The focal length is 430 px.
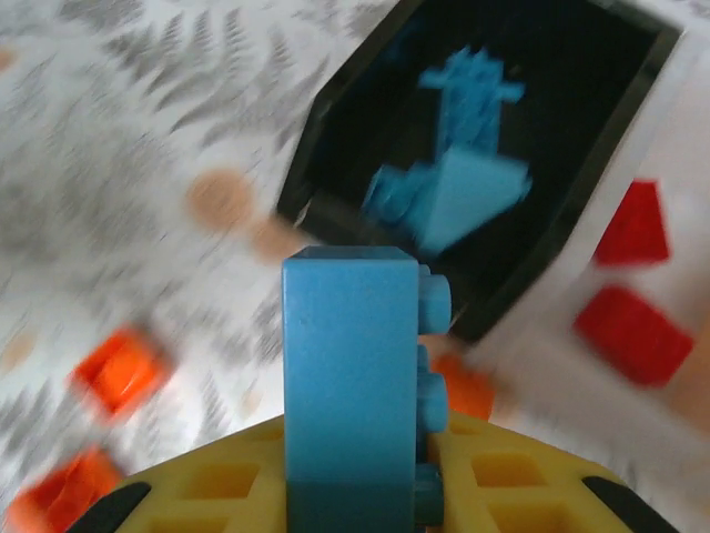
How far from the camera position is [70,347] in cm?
22.6

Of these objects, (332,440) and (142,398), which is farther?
(142,398)

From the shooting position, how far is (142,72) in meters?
0.275

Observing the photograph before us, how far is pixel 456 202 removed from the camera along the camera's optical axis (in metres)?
0.198

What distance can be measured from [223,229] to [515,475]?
213 mm

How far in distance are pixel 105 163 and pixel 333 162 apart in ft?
0.464

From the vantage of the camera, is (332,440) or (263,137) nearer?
(332,440)

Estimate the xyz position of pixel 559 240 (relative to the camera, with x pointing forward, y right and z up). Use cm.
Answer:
(17.2, 8.1, 1.0)

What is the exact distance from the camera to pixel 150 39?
11.11 inches

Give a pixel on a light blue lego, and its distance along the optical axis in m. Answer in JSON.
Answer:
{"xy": [350, 366], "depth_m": 0.070}

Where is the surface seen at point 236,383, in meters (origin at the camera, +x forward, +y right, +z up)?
(0.226, -0.063, -0.061)

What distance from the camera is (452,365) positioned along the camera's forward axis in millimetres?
222

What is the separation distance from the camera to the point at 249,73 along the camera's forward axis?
0.279 meters

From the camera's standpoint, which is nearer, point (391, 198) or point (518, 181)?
point (518, 181)

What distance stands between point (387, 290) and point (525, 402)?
0.193 meters

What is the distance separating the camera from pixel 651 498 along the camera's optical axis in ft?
0.723

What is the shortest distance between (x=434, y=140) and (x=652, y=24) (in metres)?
0.119

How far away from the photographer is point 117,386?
208 mm

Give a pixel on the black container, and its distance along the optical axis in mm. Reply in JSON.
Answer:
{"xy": [588, 89], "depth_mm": 248}
